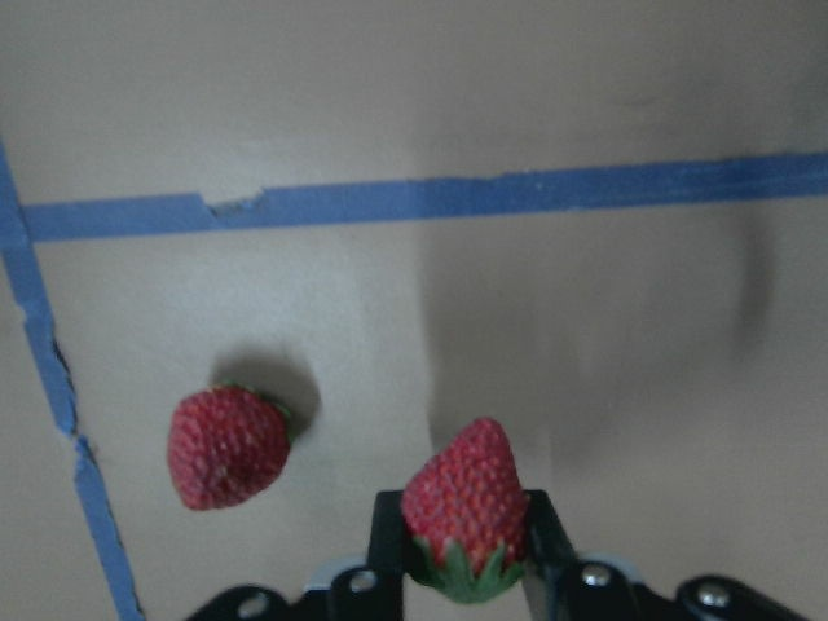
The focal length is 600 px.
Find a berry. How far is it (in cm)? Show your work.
Position in the image: (228, 445)
Opposite edges: (222, 385), (233, 505)
Apparent span = sqrt((233 - 222)^2 + (505 - 385)^2) = 121 px
Actual span: about 3.0 cm
Distance = focal length * actual span / apparent span = 600 * 3.0 / 121 = 14.9 cm
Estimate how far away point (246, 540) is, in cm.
18.8
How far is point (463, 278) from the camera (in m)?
0.152
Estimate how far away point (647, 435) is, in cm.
16.3
